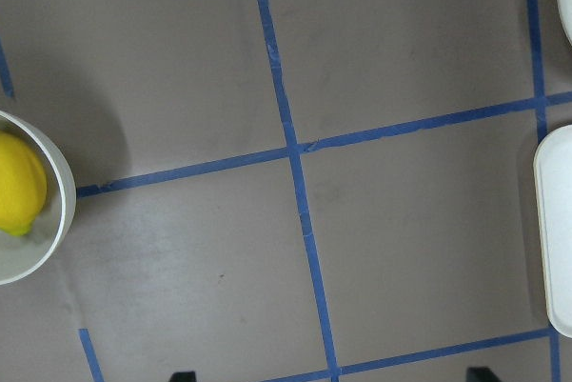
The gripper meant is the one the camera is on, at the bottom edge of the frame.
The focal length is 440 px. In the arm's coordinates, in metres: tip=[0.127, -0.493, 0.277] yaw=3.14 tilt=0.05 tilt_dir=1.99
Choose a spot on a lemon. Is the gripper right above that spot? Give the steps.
Lemon: pixel (18, 177)
Spot straight below the gripper: (302, 233)
Error right in the image ≈ -0.239 m
Error up in the image ≈ 0.067 m
Image right, in the arm's axes = (cos(yaw), sin(yaw)) = (cos(3.14), sin(3.14)) = (-1.000, 0.002)
Image up, in the arm's axes = (-sin(yaw), cos(yaw)) = (-0.002, -1.000)
Move = error right · image right + error up · image up = -0.239 · (-1.000, 0.002) + 0.067 · (-0.002, -1.000) = (0.239, -0.067) m
Target = tip + move = (0.127, -0.493) + (0.239, -0.067) = (0.366, -0.560) m
Length of the move = √(0.239² + (-0.067)²) = 0.248 m
Lined up (within 0.02 m)? 0.248 ≥ 0.02, so no
